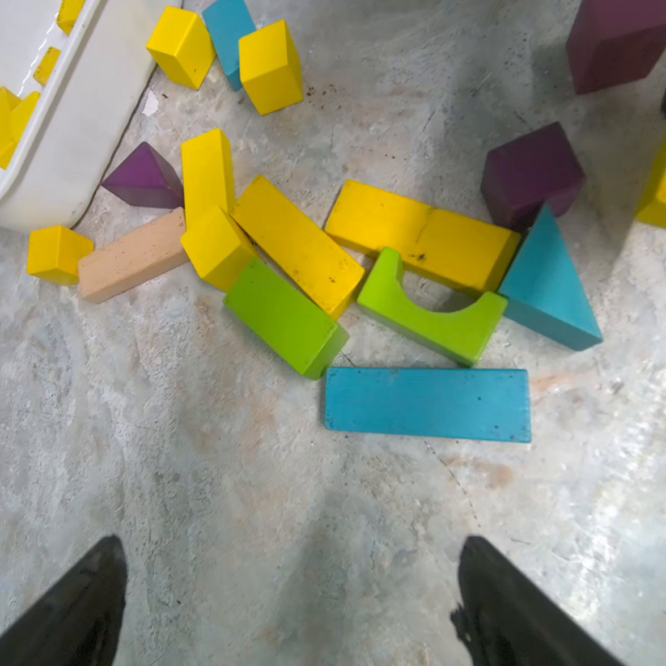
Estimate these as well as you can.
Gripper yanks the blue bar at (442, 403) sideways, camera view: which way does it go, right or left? left
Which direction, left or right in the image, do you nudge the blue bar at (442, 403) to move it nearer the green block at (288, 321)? left
